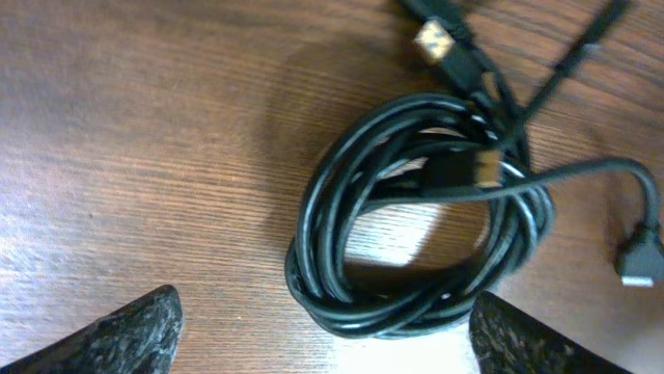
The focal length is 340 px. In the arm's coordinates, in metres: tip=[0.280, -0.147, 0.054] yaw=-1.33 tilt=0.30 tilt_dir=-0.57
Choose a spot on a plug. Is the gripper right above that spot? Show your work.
Plug: at (639, 263)
Where the gripper would land: (308, 248)
Offset right in the picture ≈ 0.198 m
Offset up in the picture ≈ -0.033 m
Picture right, in the arm's axes = (cos(yaw), sin(yaw)) = (cos(-1.33), sin(-1.33)) = (0.238, -0.971)
Picture up, in the arm's axes = (-sin(yaw), cos(yaw)) = (0.971, 0.238)
Move = offset right × picture right + offset up × picture up = 0.198 × (0.238, -0.971) + (-0.033) × (0.971, 0.238) = (0.015, -0.200) m
New position = tip + move = (0.280, -0.147) + (0.015, -0.200) = (0.295, -0.347) m
Length of the move = √(0.015² + (-0.200)²) = 0.201 m
Lined up (within 0.02 m)? 0.201 ≥ 0.02, so no
